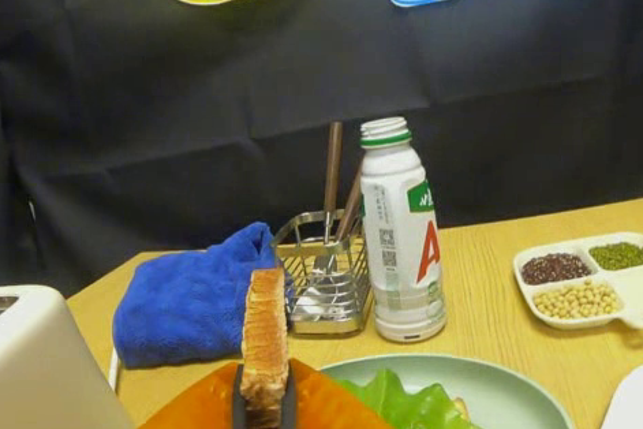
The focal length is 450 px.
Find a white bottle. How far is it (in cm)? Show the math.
Pixel: (402, 235)
Opposite edges: (365, 234), (435, 225)
Size in pixels = √((435 - 365)² + (234 - 225)²) = 71 px
Physical size ≈ 5.6 cm
Depth = focal length · physical size / size in pixels = 450 · 5.6 / 71 = 35.5 cm
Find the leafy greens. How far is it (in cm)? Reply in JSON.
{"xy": [422, 417], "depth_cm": 22.0}
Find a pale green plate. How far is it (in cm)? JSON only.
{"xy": [534, 426], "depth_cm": 18.5}
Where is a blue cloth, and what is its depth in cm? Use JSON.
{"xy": [190, 302], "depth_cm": 40.9}
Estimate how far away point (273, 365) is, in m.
0.124
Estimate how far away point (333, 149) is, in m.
0.467
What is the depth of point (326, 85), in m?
0.696
